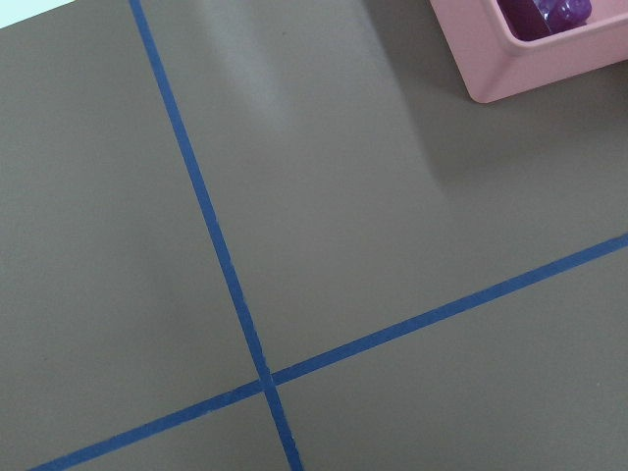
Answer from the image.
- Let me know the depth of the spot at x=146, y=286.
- 38.1 centimetres
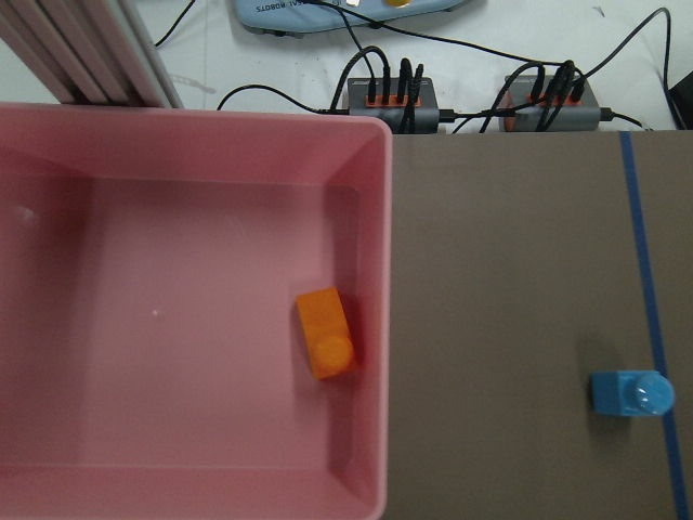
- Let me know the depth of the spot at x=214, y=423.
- 36.9 centimetres
